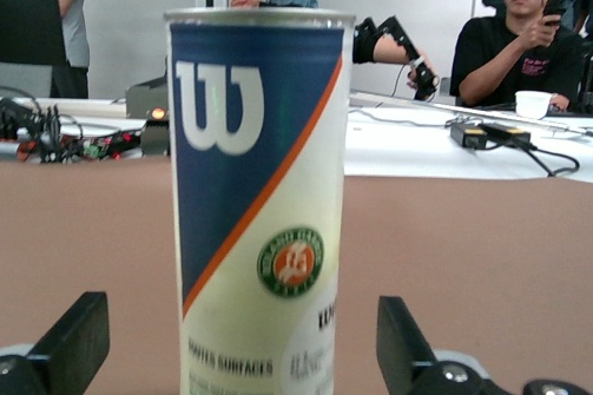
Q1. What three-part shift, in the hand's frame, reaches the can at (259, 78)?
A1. 6 mm right, 86 mm up, 4 mm back

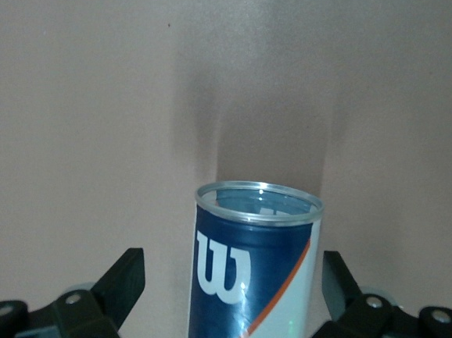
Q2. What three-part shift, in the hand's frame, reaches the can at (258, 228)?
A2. 13 mm right, 28 mm up, 17 mm back

